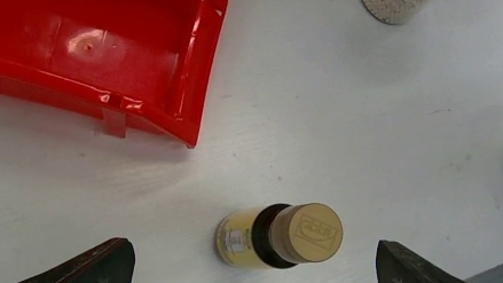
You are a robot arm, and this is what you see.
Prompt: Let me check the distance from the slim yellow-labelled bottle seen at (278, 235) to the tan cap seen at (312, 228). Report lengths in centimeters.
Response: Just about 1.8 cm.

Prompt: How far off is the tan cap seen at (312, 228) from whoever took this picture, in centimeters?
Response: It's about 20.9 cm away.

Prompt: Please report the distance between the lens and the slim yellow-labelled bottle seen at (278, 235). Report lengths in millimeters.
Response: Depth: 218 mm.

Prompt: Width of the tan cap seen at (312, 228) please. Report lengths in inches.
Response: About 1.1 in.

